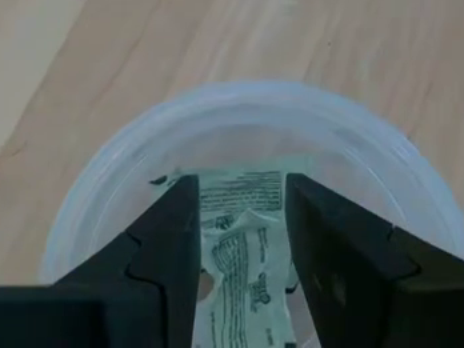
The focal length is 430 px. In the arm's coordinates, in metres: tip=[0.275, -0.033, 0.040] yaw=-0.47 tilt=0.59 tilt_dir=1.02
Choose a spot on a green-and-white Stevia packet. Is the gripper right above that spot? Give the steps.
Green-and-white Stevia packet: pixel (242, 255)
Spot straight below the gripper: (220, 198)
Gap right in the picture: about 0.005 m
Gap up in the picture: about -0.019 m
Picture right, in the arm's axes = (cos(yaw), sin(yaw)) = (cos(-0.47), sin(-0.47)) = (0.892, -0.453)
Picture up, in the arm's axes = (-sin(yaw), cos(yaw)) = (0.453, 0.892)
Move = gap right * picture right + gap up * picture up = 0.005 * (0.892, -0.453) + (-0.019) * (0.453, 0.892) = (-0.004, -0.019) m
Goal = tip + move = (0.275, -0.033) + (-0.004, -0.019) = (0.271, -0.052) m
Length of the move = sqrt((-0.004)^2 + (-0.019)^2) = 0.019 m
Lined up (within 0.02 m)? 0.019 < 0.02, so yes
